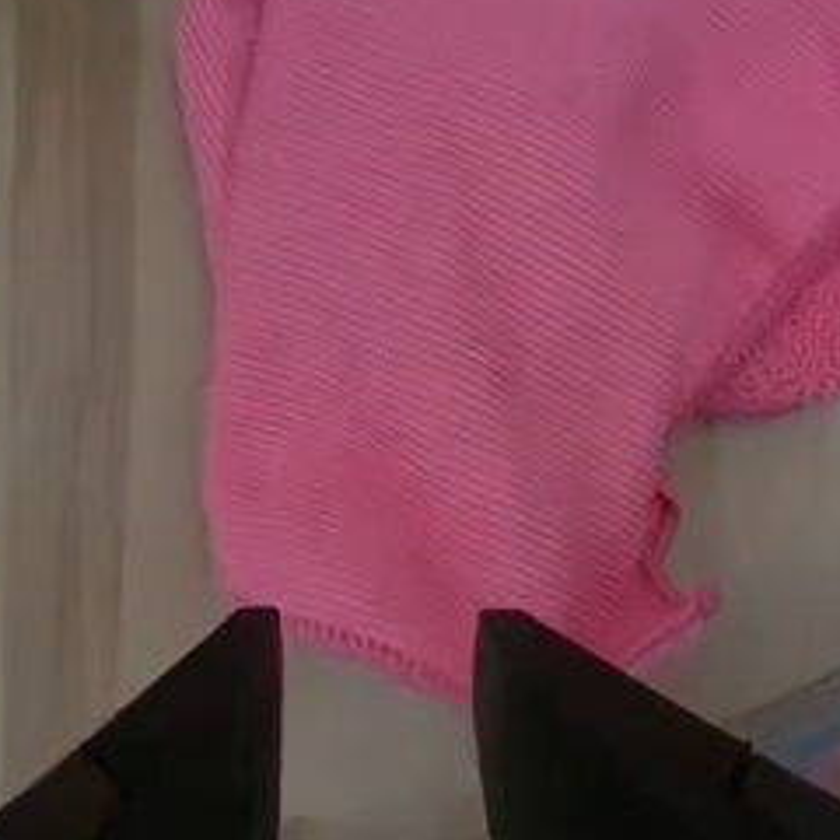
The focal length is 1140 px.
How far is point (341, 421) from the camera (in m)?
0.218
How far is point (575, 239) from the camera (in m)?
0.216
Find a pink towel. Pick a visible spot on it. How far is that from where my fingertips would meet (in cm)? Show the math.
Where the fingertips would meet: at (400, 674), depth: about 11.0 cm
Pink towel: at (516, 327), depth: about 21.4 cm
Ahead = object depth - fingertip depth = 21.4 - 11.0 = 10.4 cm
Right of the fingertips: about 3.2 cm
Down from the fingertips: about -4.7 cm
Total distance = sqrt(ahead^2 + right^2 + down^2) = sqrt(10.4^2 + 3.2^2 + (-4.7)^2) = 11.9 cm
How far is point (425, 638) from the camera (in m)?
0.203
